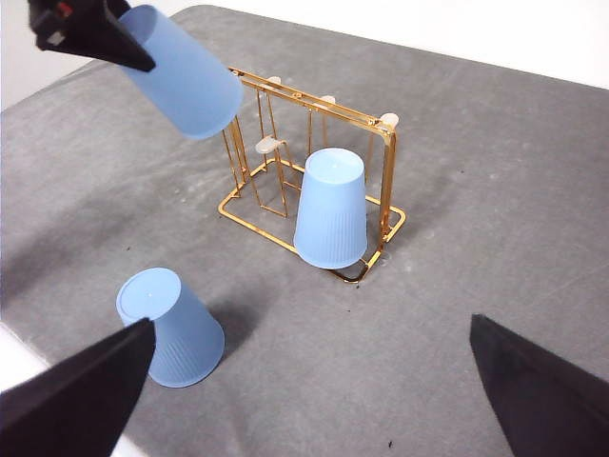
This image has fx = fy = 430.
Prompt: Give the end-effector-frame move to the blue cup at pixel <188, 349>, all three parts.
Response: Left 0.115m, down 0.180m, forward 0.229m

